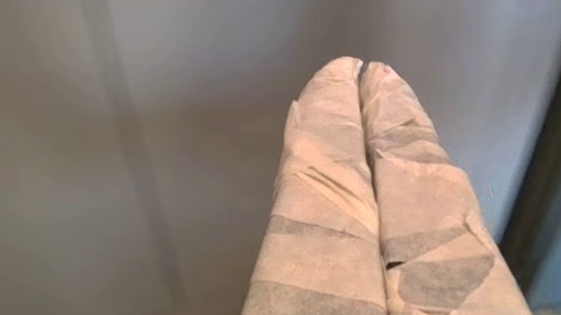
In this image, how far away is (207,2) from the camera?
0.61 m

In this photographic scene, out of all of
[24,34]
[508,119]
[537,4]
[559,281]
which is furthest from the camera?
[559,281]

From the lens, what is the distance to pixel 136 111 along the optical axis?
0.69 m

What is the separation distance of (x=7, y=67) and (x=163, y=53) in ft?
0.47

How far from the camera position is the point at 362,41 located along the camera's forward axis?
27.04 inches

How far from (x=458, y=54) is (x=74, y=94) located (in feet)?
1.39

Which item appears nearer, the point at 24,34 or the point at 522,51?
the point at 24,34

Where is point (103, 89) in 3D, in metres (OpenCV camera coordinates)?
(-0.181, -0.071, 0.657)

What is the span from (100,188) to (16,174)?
0.306 feet

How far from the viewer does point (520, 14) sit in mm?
710

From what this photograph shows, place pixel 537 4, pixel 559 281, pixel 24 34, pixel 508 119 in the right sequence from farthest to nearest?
pixel 559 281, pixel 508 119, pixel 537 4, pixel 24 34

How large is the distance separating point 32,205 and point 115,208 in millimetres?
93

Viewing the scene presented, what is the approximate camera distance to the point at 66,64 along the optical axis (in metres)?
0.62

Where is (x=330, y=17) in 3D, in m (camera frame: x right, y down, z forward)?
(0.049, -0.145, 0.655)

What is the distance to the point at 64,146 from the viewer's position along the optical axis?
70.2 cm

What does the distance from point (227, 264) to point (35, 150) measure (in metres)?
0.35

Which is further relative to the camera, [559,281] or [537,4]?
[559,281]

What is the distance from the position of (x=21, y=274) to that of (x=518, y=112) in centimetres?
67.5

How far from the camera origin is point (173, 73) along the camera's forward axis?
663 millimetres

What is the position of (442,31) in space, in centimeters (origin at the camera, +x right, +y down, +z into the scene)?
(17.6, -14.0, 70.3)

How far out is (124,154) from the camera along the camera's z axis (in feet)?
2.40

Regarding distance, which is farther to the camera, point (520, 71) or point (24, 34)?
point (520, 71)

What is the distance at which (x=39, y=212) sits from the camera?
30.26 inches
